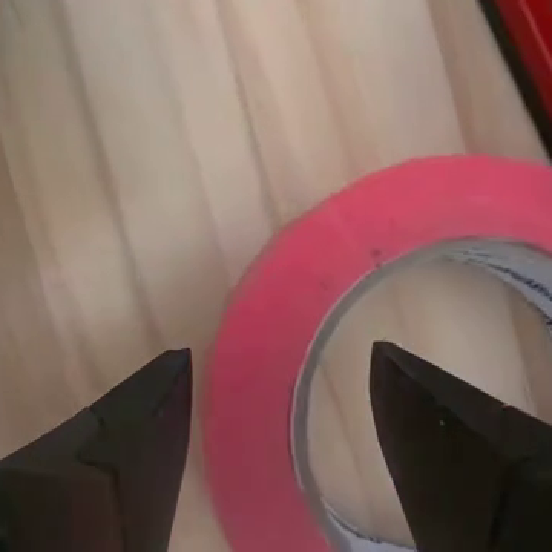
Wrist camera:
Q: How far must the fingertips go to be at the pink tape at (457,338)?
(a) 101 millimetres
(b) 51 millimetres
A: (b)
